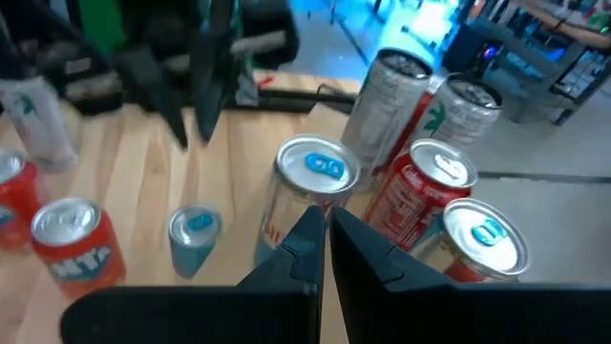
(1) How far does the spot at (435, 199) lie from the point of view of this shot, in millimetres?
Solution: 227
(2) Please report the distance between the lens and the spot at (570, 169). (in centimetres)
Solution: 252.0
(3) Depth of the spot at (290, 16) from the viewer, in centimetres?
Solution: 23.3
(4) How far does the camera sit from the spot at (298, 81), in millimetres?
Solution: 829
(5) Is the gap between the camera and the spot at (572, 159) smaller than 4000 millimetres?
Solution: Yep
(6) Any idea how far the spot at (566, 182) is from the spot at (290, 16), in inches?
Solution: 116.6
